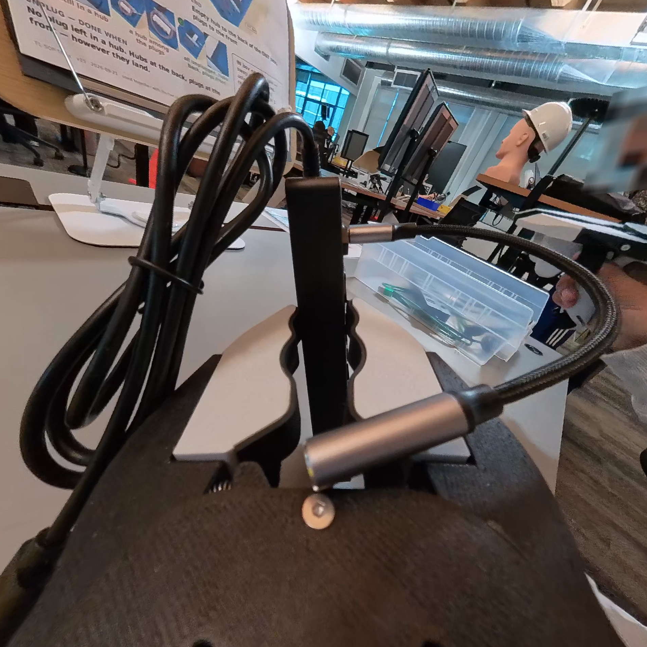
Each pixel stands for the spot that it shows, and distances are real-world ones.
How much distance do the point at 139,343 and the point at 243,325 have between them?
0.211m

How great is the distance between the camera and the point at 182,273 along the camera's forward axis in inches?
3.23

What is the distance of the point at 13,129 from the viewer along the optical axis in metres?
2.351

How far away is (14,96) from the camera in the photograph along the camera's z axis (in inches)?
8.42

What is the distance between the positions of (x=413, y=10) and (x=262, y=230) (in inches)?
233.59

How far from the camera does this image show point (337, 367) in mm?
128

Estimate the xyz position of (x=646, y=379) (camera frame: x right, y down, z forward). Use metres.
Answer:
(0.322, 0.056, 0.275)

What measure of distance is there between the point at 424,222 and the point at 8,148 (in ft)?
14.333

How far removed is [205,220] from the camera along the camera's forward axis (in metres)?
0.085

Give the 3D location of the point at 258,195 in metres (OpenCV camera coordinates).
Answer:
(-0.024, -0.046, 0.098)

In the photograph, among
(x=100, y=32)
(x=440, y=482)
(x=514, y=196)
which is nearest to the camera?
(x=440, y=482)

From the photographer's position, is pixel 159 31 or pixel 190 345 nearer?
pixel 190 345

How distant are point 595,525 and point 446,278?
1551mm

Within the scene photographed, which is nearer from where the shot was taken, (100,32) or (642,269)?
(100,32)

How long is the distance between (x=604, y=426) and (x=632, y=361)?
7.917 ft

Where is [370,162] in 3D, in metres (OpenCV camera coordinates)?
(0.426, -1.478, 2.514)

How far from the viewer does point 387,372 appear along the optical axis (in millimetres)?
86

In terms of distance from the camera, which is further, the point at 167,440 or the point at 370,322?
the point at 370,322

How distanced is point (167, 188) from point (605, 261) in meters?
0.383

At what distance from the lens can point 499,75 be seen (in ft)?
14.112

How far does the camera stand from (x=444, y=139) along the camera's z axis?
4.465ft

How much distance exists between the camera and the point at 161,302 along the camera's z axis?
0.261 feet

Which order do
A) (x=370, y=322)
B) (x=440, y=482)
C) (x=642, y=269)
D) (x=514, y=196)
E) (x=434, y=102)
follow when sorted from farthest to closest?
(x=514, y=196) > (x=434, y=102) > (x=642, y=269) > (x=370, y=322) > (x=440, y=482)
